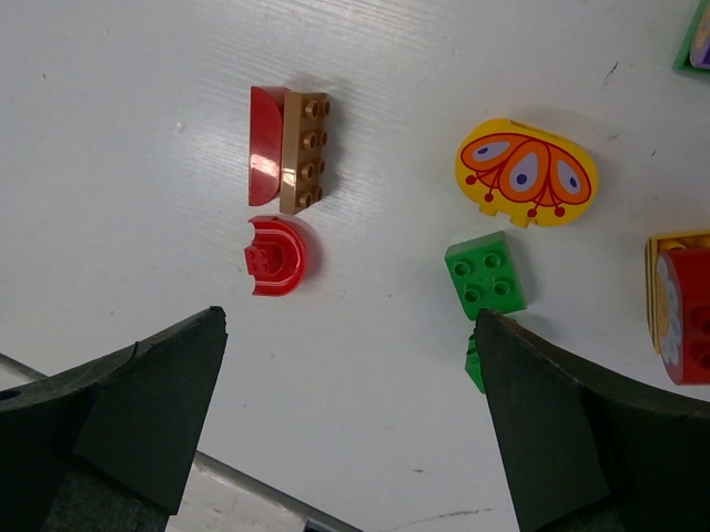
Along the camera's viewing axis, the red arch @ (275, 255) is 27.3 centimetres out.
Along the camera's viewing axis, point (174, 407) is 11.2 centimetres out.
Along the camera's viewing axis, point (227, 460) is 38.1 centimetres out.
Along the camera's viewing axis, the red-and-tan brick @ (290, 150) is 22.5 centimetres out.
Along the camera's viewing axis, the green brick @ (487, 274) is 23.1 centimetres out.
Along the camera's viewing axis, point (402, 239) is 25.8 centimetres out.
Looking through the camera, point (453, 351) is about 27.5 centimetres away.
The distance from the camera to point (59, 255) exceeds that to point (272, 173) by 11.6 centimetres.
